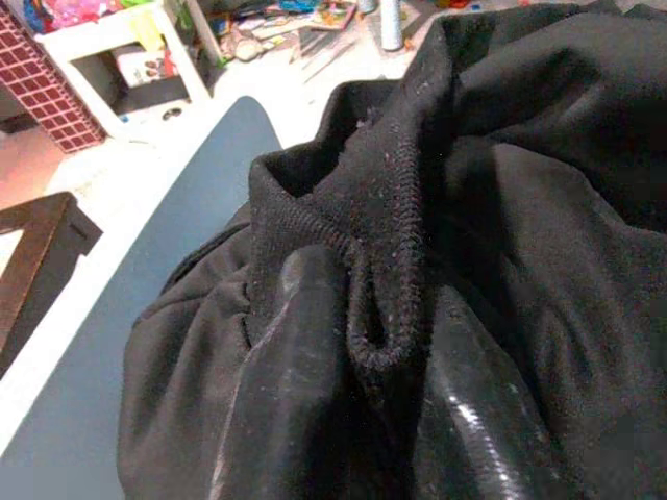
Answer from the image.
> How far is the surface at (254, 172) from me, looking through this camera?
I'd estimate 130 mm.
> Can you tell me which is farther away, the surface at (380, 243) or the surface at (200, 363)?
The surface at (200, 363), it's more distant.
> What's the front-to-back distance from the surface at (588, 352) to the surface at (151, 279), relative to the camera?
I'd say 167 mm.
> Going by depth from the camera, is the surface at (491, 250) the nearer one relative to the surface at (70, 431)? True or false?
true
> Measure how far the surface at (151, 279) and the surface at (588, 352) are from each other.
Estimated: 243 mm.
> Measure how far the surface at (70, 431) and the surface at (254, 172) are from each other.
They're about 182 mm apart.
